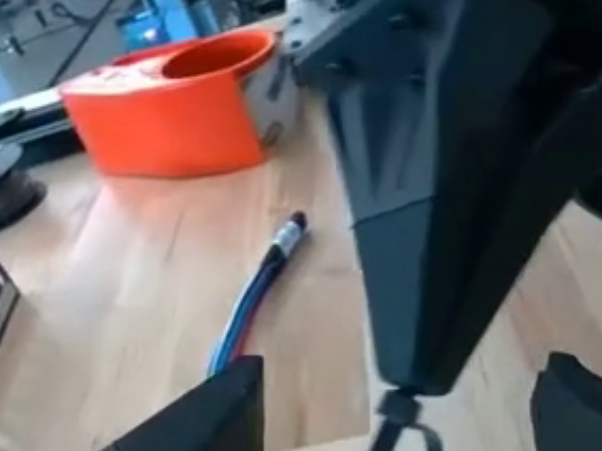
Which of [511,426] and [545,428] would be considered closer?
[545,428]

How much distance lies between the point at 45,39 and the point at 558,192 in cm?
428.9

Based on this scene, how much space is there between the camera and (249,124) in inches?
16.94

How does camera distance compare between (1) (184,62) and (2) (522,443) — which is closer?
(2) (522,443)

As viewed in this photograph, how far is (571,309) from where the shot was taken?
10.09 inches

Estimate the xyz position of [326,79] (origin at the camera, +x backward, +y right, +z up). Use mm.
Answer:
(-163, 6, 34)

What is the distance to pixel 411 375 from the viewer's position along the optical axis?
0.13 meters

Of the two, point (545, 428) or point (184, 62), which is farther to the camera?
point (184, 62)

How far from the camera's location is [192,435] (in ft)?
0.25

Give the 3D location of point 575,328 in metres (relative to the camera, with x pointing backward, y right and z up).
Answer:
(-0.248, 0.102, -0.038)

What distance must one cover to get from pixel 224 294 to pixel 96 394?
0.07 meters

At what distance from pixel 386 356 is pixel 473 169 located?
0.04m

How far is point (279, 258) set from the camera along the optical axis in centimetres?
33.9

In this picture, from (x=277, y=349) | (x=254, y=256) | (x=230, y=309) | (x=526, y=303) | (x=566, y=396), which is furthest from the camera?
(x=254, y=256)

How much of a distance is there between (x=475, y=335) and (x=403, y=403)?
0.02 metres

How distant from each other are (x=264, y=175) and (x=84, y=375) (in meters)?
0.16

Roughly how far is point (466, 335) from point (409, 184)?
0.106ft

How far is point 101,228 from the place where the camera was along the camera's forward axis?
1.447 feet

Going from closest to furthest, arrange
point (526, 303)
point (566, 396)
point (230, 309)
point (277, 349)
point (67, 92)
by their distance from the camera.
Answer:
point (566, 396) < point (526, 303) < point (277, 349) < point (230, 309) < point (67, 92)

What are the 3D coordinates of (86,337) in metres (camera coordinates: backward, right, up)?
(-0.349, -0.107, -0.056)

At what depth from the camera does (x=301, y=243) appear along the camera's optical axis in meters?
0.35

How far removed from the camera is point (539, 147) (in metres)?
0.14

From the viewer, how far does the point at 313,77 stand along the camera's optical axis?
16.5 cm
